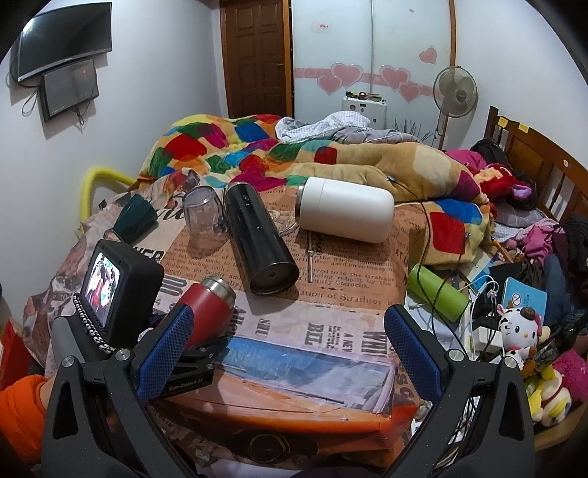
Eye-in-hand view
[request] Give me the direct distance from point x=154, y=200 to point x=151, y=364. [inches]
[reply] 29.0 in
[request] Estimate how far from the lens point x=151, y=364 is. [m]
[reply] 0.067 m
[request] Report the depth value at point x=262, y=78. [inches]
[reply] 85.7 in
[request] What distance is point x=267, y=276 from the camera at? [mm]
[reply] 259 mm
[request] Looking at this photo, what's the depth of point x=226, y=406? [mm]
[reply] 190 mm
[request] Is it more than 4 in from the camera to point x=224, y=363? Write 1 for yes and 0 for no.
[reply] 1
